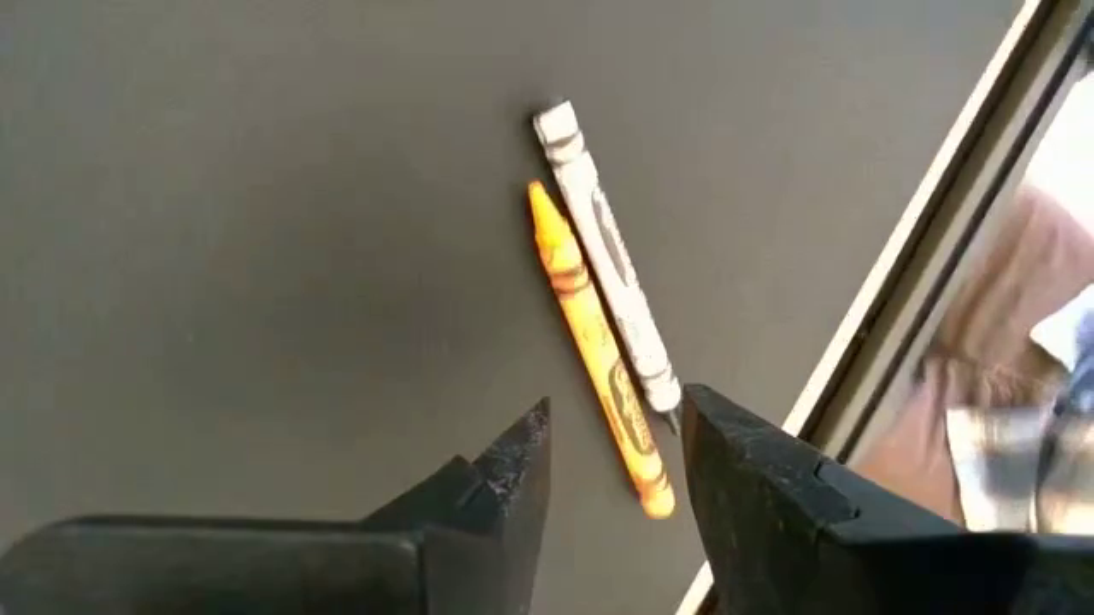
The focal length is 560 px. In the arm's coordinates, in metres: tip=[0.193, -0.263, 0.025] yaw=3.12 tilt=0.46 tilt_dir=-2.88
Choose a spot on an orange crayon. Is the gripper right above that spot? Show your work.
Orange crayon: at (595, 349)
Going straight down, the gripper lands at: (544, 368)
Gap right in the picture ≈ 0.009 m
Gap up in the picture ≈ 0.006 m
Picture right, in the arm's axes = (cos(yaw), sin(yaw)) = (cos(3.12), sin(3.12)) = (-1.000, 0.022)
Picture up, in the arm's axes = (-sin(yaw), cos(yaw)) = (-0.022, -1.000)
Move = gap right × picture right + gap up × picture up = 0.009 × (-1.000, 0.022) + 0.006 × (-0.022, -1.000) = (-0.009, -0.006) m
New position = tip + move = (0.193, -0.263) + (-0.009, -0.006) = (0.184, -0.269) m
Length of the move = √((-0.009)² + (-0.006)²) = 0.011 m
Lined up (within 0.02 m)? 0.011 < 0.02, so yes
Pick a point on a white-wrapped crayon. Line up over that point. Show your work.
White-wrapped crayon: at (609, 257)
Going straight down, the gripper lands at: (544, 368)
Gap right in the picture ≈ 0.013 m
Gap up in the picture ≈ 0.027 m
Picture right, in the arm's axes = (cos(yaw), sin(yaw)) = (cos(3.12), sin(3.12)) = (-1.000, 0.022)
Picture up, in the arm's axes = (-sin(yaw), cos(yaw)) = (-0.022, -1.000)
Move = gap right × picture right + gap up × picture up = 0.013 × (-1.000, 0.022) + 0.027 × (-0.022, -1.000) = (-0.014, -0.027) m
New position = tip + move = (0.193, -0.263) + (-0.014, -0.027) = (0.179, -0.290) m
Length of the move = √((-0.014)² + (-0.027)²) = 0.030 m
Lined up already (within 0.02 m)? 0.030 ≥ 0.02, so no
